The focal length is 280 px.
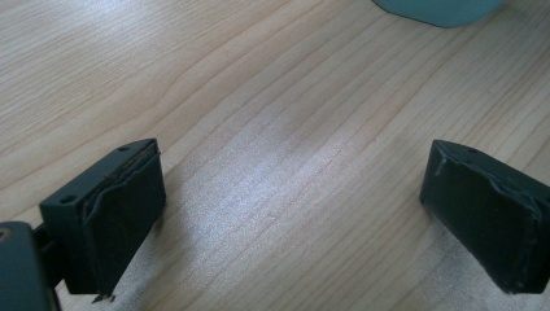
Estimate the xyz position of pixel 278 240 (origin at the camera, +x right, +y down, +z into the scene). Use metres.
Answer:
(0.002, 0.028, 0.092)

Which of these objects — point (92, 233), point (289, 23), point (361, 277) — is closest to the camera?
point (92, 233)

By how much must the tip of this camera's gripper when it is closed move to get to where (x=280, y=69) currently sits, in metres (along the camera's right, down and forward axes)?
(-0.008, -0.043, 0.008)

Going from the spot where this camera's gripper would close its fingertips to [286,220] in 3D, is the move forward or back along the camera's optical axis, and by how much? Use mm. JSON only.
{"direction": "back", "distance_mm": 18}

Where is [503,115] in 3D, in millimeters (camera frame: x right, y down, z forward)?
(93, -16, 113)

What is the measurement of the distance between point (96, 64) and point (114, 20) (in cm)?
2.6

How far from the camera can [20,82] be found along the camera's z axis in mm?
115

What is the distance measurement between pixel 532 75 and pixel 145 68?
167 mm

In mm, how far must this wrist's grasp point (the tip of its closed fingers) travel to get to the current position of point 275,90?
35

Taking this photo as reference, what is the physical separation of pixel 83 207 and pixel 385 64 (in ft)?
0.397

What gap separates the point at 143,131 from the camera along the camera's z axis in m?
0.107

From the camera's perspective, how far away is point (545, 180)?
10.2 cm

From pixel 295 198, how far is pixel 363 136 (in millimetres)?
37

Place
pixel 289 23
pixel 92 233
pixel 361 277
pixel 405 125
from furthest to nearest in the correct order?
pixel 289 23
pixel 405 125
pixel 361 277
pixel 92 233

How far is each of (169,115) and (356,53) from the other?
0.277ft

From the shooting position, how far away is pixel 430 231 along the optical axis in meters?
0.094

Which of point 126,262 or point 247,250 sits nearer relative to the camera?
point 126,262

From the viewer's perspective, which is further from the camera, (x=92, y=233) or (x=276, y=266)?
(x=276, y=266)

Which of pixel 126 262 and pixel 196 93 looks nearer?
pixel 126 262

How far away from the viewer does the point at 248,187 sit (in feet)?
0.325

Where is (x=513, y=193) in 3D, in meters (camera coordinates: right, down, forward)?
(0.048, 0.008, 0.055)

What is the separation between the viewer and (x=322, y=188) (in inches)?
3.91

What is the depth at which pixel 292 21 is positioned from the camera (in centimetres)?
13.2

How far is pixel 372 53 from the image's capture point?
125 millimetres

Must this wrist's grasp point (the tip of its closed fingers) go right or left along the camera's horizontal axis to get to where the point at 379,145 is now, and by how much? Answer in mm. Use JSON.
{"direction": "right", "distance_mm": 29}

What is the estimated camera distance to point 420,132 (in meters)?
0.109
